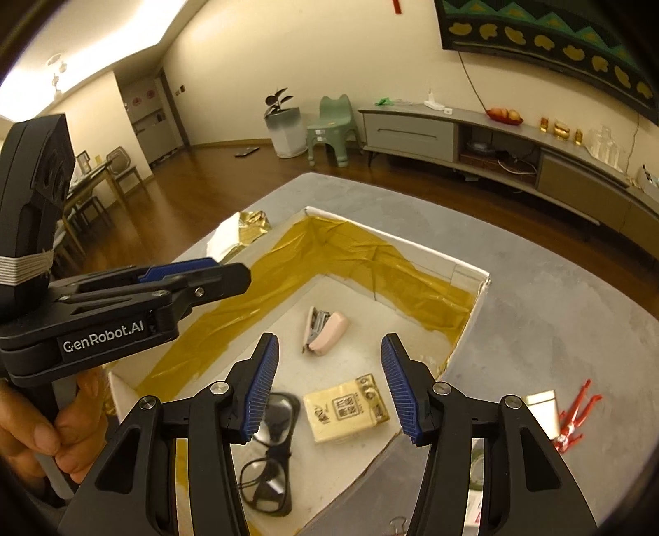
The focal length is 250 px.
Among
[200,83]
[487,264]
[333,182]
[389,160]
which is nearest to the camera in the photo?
[487,264]

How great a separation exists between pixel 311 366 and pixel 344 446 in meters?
0.103

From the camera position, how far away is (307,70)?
5.489 feet

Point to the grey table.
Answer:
[556, 309]

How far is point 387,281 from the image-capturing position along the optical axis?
0.929ft

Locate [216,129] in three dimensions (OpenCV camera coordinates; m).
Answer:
(-1.705, -2.237, 3.251)

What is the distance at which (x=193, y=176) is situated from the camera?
260.4 centimetres

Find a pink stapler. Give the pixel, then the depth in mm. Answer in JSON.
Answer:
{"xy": [325, 330], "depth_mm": 289}

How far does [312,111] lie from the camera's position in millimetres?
1979

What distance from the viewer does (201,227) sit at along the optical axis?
5.274ft

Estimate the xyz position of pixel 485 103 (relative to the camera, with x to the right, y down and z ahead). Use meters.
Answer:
(0.964, -1.021, 1.050)

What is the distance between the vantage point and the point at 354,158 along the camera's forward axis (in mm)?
1879

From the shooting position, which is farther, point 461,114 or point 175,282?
point 461,114

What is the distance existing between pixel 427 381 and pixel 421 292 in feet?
0.594

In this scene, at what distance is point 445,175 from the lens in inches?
57.46

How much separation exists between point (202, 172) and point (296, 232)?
2940 millimetres

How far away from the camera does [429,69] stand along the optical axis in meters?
1.117

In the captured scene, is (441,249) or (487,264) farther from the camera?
(441,249)

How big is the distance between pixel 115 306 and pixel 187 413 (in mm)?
43

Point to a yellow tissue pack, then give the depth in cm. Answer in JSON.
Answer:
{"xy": [346, 412], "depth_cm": 21.4}
